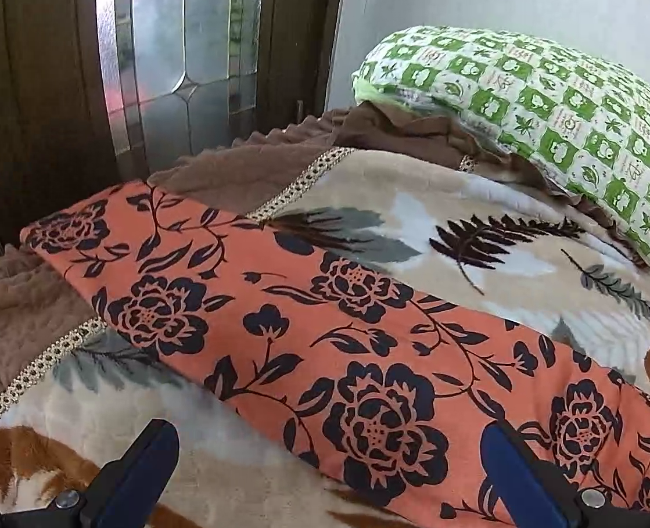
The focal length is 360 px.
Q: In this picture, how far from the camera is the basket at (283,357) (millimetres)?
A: I don't see any basket in this image.
Q: Point to a leaf-print blanket.
A: (225,513)
Q: How distant is the green-checked pillow at (550,118) from pixel (542,51) (millimetres)?
A: That's roughly 141 mm.
Q: Point to an orange floral garment, then give the depth in millimetres.
A: (329,351), 201 mm
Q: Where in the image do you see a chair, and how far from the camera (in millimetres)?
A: I'd need a view that shows the chair, and this one doesn't.
Q: If I'm looking through this camera, how far away is pixel (378,315) (millimetres)?
A: Estimated at 232 mm.
